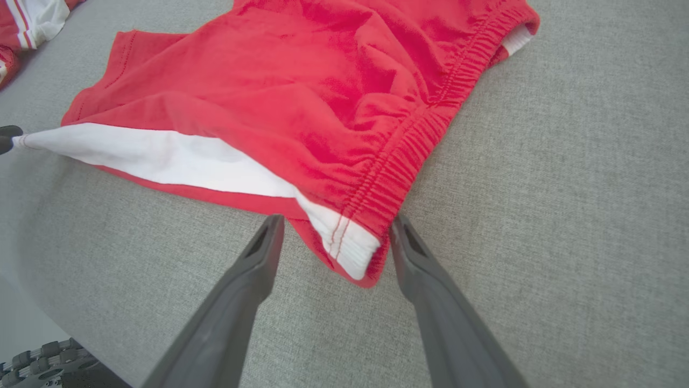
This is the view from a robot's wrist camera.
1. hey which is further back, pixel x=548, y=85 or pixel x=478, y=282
Pixel x=548, y=85.
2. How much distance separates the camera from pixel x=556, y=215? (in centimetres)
About 12.4cm.
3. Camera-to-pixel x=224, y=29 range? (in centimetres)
About 21.5cm.
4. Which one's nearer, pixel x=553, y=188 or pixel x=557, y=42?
Pixel x=553, y=188.
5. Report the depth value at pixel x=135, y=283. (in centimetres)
About 16.4cm.
